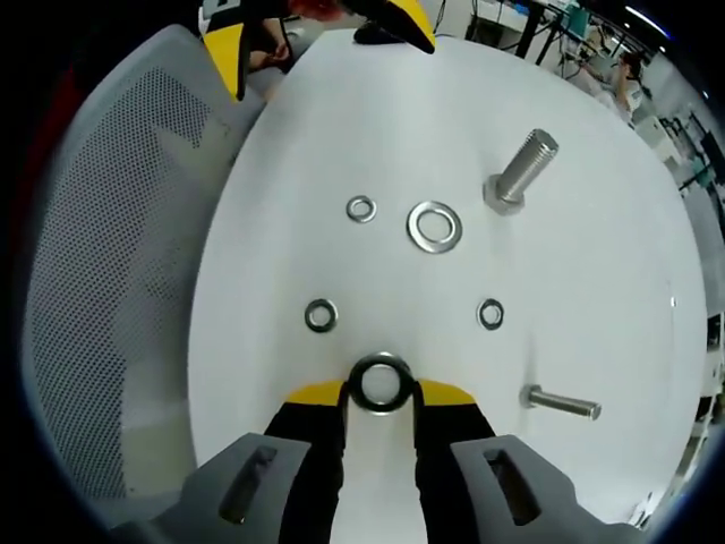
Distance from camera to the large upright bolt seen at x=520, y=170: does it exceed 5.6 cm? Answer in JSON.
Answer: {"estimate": true}
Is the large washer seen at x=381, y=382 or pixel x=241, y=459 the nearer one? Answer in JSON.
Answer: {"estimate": "pixel x=241, y=459"}
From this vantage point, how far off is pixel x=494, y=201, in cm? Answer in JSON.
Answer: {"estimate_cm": 14.7}
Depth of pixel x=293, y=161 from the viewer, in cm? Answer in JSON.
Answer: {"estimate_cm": 16.4}
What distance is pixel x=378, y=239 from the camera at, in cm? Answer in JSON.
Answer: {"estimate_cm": 14.6}
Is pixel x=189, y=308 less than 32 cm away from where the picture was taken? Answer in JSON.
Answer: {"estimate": true}
